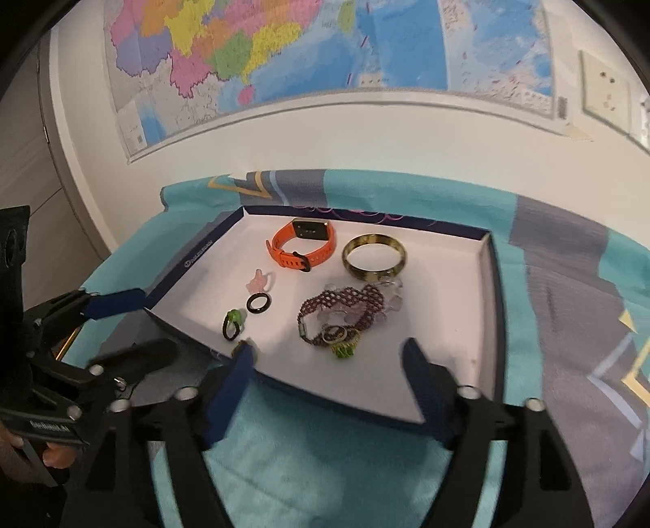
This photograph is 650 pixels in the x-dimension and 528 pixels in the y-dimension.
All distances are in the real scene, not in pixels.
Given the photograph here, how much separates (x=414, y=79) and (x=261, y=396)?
340mm

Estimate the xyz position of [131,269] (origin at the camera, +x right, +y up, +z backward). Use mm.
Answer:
(-310, 18, -307)

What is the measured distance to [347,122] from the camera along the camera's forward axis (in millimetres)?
269

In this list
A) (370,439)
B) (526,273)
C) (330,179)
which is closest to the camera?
(370,439)

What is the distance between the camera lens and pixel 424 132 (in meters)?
0.239

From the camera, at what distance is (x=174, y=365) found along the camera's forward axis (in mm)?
179

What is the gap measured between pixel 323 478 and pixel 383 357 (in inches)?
3.59

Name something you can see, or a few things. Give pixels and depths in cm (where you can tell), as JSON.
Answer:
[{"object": "map", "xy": [284, 53]}, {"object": "cloth", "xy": [569, 284]}, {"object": "gold-brown bangle", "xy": [374, 256]}, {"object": "green-stone ring", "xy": [234, 323]}, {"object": "shallow white-lined box", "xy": [459, 309], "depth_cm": 18.1}, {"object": "orange watch", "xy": [303, 244], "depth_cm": 27.0}]

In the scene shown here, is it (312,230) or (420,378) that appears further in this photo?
(312,230)

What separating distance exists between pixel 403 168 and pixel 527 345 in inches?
9.66

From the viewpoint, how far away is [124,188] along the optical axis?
1.976 ft

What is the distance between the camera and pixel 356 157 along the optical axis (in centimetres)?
29.9

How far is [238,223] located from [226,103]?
0.700 ft

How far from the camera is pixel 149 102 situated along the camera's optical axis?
33.1cm

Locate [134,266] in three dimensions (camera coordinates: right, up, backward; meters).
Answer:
(-0.307, 0.023, -0.312)

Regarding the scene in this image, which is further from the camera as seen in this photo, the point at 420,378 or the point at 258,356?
the point at 258,356

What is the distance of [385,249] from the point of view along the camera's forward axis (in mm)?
244

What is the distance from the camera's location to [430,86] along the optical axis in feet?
0.645
